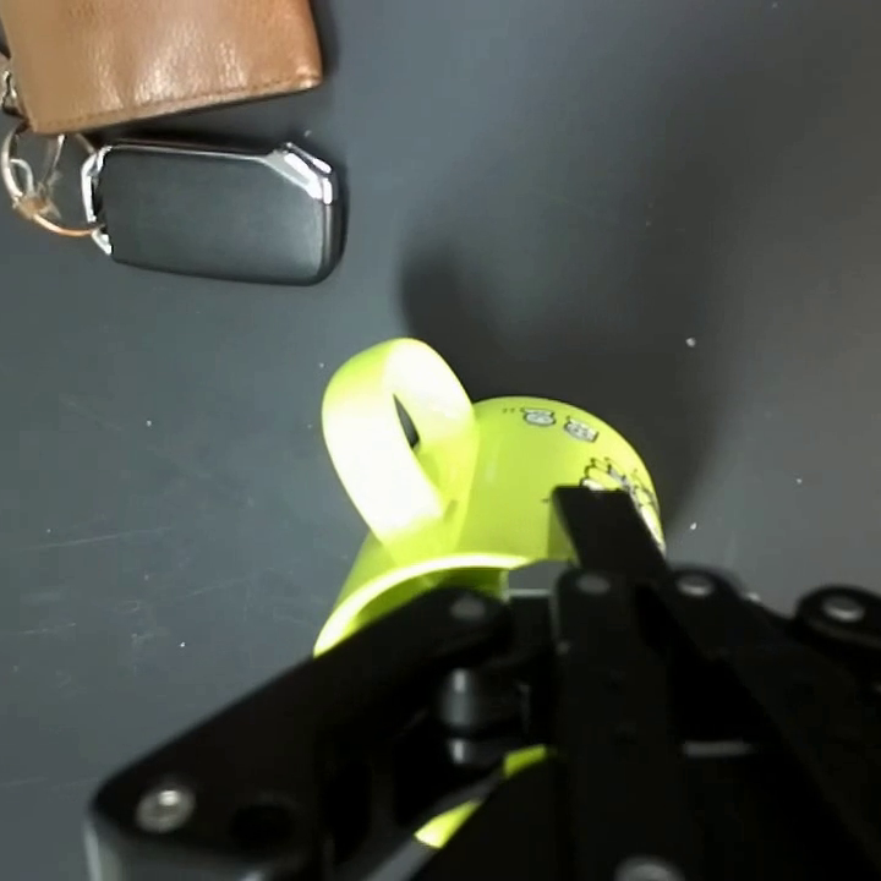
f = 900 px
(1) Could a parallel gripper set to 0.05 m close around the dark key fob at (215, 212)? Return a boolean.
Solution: true
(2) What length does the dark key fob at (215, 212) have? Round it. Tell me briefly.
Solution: Best guess, 0.07 m.
